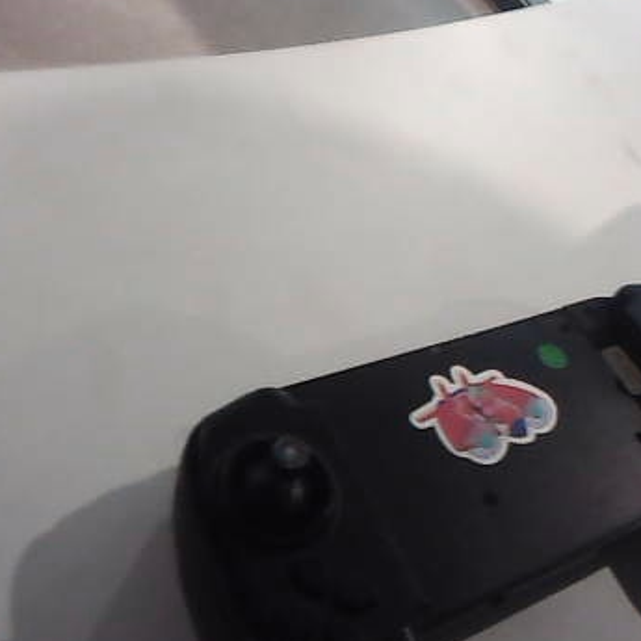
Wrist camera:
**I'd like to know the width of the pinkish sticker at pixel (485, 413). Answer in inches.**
The pinkish sticker at pixel (485, 413): about 1.4in.

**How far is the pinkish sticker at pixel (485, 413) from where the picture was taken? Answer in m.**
I'd estimate 0.265m.

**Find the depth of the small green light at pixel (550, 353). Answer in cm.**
29.1cm, roughly.

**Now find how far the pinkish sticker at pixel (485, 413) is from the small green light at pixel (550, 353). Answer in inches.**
Close to 1.6in.

